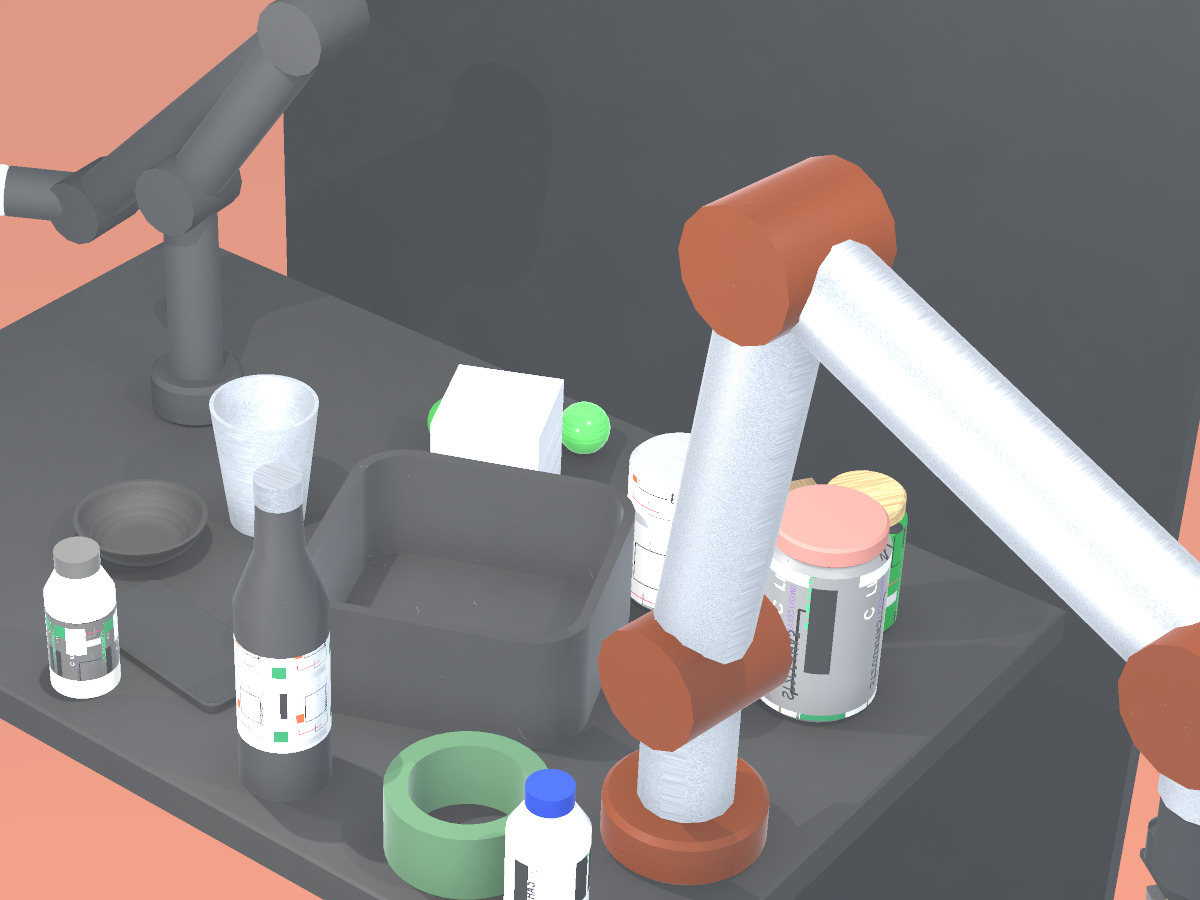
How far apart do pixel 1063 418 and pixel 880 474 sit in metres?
0.231

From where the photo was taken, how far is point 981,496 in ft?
4.935

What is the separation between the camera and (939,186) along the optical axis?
7.078ft

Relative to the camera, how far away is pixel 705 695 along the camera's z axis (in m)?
1.731

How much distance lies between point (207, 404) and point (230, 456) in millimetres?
154

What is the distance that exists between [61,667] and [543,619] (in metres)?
0.334

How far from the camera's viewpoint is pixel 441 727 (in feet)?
6.318

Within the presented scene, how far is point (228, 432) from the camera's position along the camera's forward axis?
6.734ft

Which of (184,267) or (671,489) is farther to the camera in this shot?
(184,267)

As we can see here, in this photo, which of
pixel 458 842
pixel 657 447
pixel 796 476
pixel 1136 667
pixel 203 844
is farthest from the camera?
pixel 203 844

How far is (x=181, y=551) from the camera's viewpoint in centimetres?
206.0

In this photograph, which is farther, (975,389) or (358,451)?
(358,451)

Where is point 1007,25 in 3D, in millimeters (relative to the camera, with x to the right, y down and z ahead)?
(288, -300, 2061)

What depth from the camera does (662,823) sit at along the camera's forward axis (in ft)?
5.931

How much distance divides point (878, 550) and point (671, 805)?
0.224 meters

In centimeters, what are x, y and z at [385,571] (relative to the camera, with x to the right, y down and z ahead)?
(-15.3, 8.6, 207.3)

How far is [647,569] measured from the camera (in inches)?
79.94

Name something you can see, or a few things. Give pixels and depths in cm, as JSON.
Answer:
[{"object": "bottle", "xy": [81, 621], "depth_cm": 191.0}, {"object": "jar", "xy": [830, 600], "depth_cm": 189.0}]
